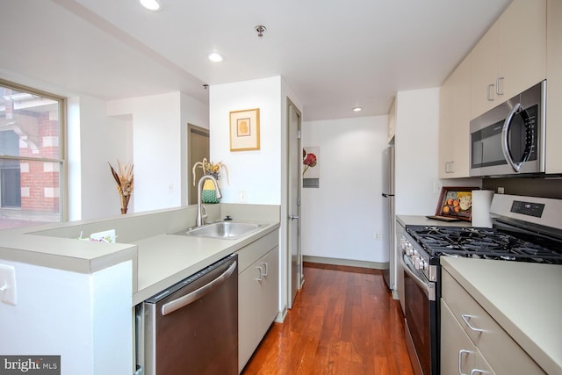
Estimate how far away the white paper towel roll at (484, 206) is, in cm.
179.1
